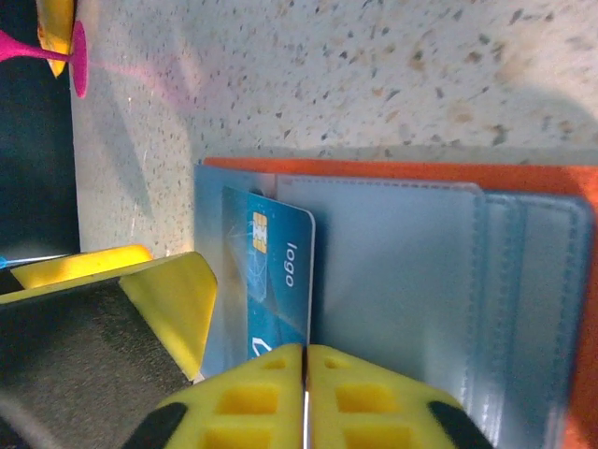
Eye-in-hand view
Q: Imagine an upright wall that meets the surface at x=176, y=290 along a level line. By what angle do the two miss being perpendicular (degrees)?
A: approximately 56°
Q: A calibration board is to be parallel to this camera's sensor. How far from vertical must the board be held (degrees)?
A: approximately 39°
